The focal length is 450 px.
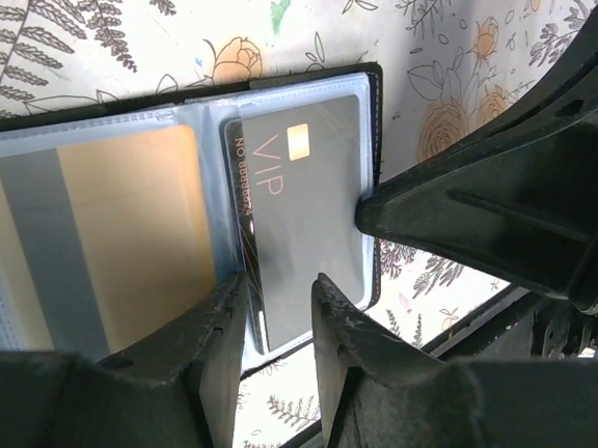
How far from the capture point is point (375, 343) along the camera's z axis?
85mm

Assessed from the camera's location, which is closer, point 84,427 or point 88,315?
point 84,427

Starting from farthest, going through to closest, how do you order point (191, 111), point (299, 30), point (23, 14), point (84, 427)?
point (299, 30), point (191, 111), point (23, 14), point (84, 427)

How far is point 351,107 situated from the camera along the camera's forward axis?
16.1 centimetres

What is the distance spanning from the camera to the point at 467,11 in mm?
202

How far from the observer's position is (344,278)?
0.585 feet

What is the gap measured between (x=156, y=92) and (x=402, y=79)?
0.105 meters

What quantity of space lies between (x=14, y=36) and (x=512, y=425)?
0.121 metres

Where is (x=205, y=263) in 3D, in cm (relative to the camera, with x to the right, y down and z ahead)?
(-2.9, 1.3, 13.8)

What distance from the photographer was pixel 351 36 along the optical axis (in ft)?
0.535

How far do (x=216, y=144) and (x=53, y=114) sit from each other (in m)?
0.044

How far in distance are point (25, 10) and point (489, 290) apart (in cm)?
27.1

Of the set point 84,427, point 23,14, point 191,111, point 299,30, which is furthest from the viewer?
point 299,30

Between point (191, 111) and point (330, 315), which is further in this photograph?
point (191, 111)

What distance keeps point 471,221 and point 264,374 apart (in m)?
0.098

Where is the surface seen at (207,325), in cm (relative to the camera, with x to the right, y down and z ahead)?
(-2.0, 2.2, 9.4)

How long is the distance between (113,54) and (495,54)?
187 millimetres

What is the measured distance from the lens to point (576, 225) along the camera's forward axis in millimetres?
155

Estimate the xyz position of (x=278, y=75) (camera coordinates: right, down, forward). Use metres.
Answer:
(-0.007, -0.049, 0.147)

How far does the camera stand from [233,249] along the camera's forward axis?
0.474 ft

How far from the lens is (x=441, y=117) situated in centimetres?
20.8

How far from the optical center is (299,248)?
0.160 metres

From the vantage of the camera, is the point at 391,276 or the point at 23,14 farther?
the point at 391,276
